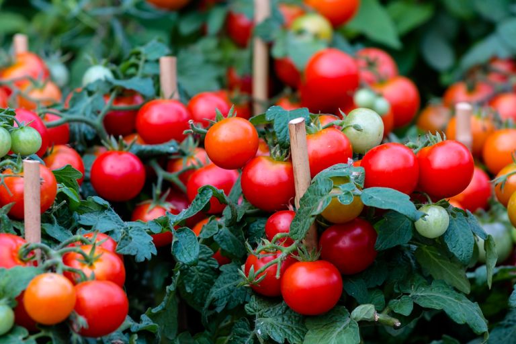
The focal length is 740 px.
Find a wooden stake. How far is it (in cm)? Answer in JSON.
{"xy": [302, 171], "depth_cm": 37.7}
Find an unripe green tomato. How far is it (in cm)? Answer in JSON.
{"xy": [367, 130], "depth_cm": 39.6}
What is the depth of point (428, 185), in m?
0.38
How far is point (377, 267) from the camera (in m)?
0.39
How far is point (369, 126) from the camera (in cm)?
39.6
